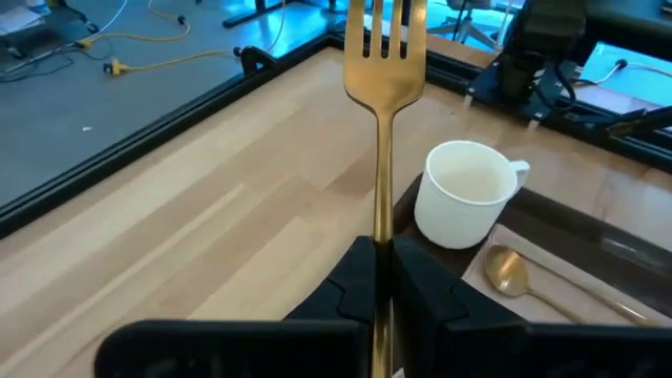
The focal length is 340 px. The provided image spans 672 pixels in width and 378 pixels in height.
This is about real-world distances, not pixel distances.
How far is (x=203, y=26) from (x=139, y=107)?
1.150 metres

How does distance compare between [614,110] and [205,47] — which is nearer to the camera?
[614,110]

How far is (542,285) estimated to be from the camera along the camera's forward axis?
33.7 centimetres

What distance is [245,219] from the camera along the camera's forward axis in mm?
406

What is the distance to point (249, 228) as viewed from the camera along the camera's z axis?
39.8 centimetres

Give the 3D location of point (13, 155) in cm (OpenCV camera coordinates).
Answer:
(-169.4, -19.1, 175.0)

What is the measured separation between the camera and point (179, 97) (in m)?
2.129

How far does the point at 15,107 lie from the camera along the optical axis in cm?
203.0

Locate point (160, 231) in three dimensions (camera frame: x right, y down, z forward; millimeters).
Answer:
(-208, 45, 393)

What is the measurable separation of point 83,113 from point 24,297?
2.132 m

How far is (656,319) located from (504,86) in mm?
362

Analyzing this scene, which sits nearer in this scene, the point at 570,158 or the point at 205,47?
the point at 570,158

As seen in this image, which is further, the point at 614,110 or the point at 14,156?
the point at 14,156

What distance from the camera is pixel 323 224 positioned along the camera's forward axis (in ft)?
1.322

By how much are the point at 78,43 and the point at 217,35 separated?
1.019 m

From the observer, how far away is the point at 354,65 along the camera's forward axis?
121mm

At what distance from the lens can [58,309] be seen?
1.087ft

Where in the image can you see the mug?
[468,194]
